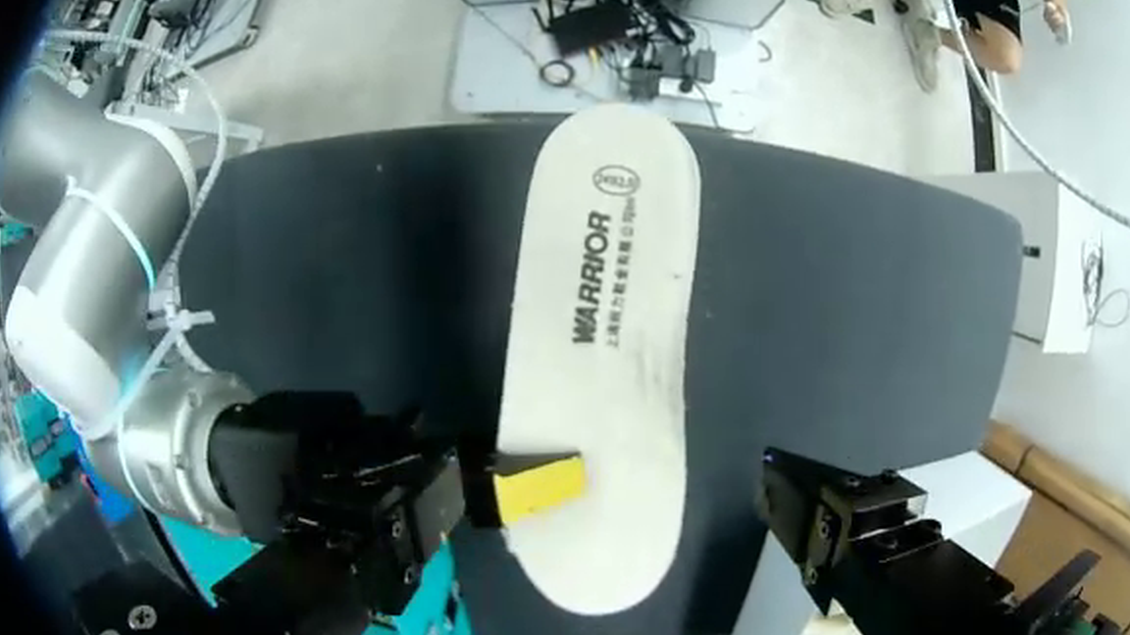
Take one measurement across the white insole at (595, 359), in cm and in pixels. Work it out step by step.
Actual size ≈ 6.9 cm
Edges: (508, 355), (682, 363)
Size in the image = √((682 − 508)² + (363 − 355)²) = 174 px
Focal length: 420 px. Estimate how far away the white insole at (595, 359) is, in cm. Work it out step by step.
Depth = focal length × actual size ÷ size in the image = 420 × 6.9 ÷ 174 = 16.7 cm
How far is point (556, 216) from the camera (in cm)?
15.2
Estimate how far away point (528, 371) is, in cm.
16.0
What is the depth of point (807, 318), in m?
0.37
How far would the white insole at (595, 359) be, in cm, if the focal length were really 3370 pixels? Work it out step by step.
Depth = focal length × actual size ÷ size in the image = 3370 × 6.9 ÷ 174 = 133.6 cm
